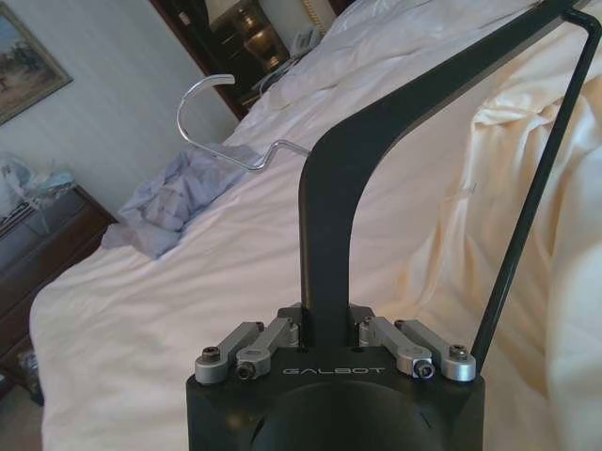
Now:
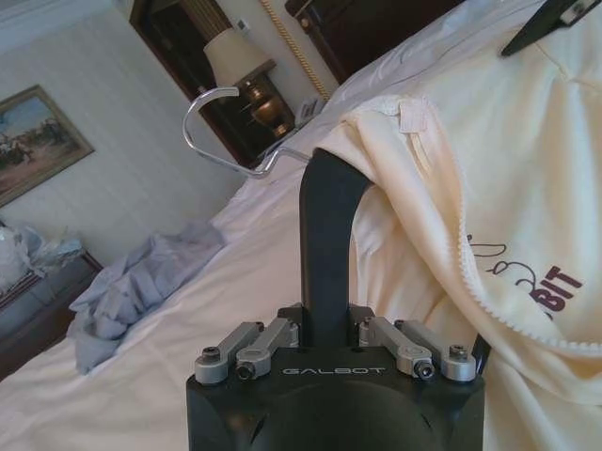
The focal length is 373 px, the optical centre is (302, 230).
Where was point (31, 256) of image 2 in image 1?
[23, 188]
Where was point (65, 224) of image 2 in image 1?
[49, 157]
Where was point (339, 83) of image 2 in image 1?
[336, 11]
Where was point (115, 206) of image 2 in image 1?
[99, 140]
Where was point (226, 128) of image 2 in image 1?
[209, 60]
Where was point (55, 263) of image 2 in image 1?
[48, 195]
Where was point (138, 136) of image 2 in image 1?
[118, 66]
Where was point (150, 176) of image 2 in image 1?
[133, 109]
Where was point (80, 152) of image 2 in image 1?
[57, 81]
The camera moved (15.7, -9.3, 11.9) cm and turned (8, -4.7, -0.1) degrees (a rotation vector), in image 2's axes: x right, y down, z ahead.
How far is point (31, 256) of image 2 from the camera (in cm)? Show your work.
In image 1: (23, 188)
Lens distortion: small
Corrected for the turn = (23, 188) rotated by (-8, 4.7, 0.1) degrees = (69, 241)
Shift in x = 69 − 31 = 38 px
Pixels from centre = 69 − 302 = -233 px
Depth = (focal length × move right − pixels from centre × move ahead) / shift = (373 × 15.7 − (-233) × 11.9) / 38 = (5856.1 − (-2772.7)) / 38 = 8628.8 / 38 = 227.1 cm
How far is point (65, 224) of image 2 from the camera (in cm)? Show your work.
In image 1: (49, 157)
Lens distortion: small
Corrected for the turn = (49, 157) rotated by (-8, 4.7, 0.1) degrees = (95, 212)
Shift in x = 95 − 65 = 30 px
Pixels from centre = 95 − 302 = -207 px
Depth = (focal length × move right − pixels from centre × move ahead) / shift = (373 × 15.7 − (-207) × 11.9) / 30 = (5856.1 − (-2463.3)) / 30 = 8319.4 / 30 = 277.3 cm
